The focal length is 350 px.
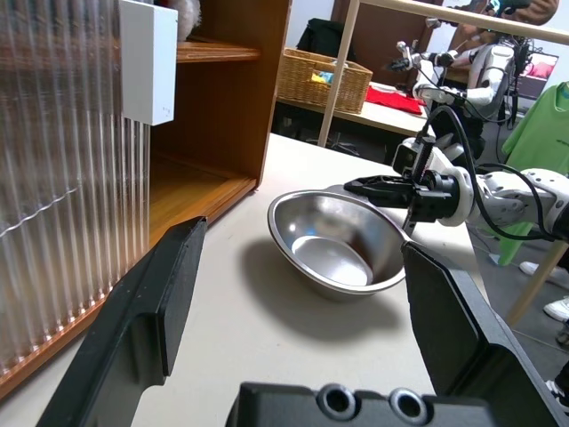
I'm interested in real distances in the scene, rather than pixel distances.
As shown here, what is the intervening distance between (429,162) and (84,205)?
38.0 cm

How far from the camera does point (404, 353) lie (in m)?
0.271

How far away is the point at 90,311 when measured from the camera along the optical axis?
21.7cm

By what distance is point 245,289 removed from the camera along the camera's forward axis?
0.984 feet

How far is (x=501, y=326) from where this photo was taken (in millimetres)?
73

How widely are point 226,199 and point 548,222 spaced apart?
353mm

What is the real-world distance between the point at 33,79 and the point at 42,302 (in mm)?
114

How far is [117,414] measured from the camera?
65 mm

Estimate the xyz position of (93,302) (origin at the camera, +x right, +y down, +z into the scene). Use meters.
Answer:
(-0.122, 0.057, 0.222)

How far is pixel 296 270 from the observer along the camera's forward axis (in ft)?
1.052

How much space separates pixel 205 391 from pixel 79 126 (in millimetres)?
166

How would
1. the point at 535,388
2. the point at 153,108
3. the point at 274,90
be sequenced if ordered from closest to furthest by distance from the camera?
the point at 535,388 → the point at 153,108 → the point at 274,90

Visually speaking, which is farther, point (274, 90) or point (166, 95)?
point (274, 90)

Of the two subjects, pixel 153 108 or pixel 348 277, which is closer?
pixel 153 108

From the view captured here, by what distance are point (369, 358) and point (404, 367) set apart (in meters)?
0.027

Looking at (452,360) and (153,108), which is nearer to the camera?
(452,360)

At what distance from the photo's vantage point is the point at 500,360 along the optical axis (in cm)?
6.9

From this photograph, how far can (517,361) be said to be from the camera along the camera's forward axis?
0.066m

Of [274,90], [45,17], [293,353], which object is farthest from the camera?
[274,90]

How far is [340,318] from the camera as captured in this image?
290mm

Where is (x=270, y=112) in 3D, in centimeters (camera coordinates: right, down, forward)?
(-1.5, -11.7, 40.0)

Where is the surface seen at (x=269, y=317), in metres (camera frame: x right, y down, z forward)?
(-0.011, 0.082, 0.278)

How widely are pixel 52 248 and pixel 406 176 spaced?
0.360 metres
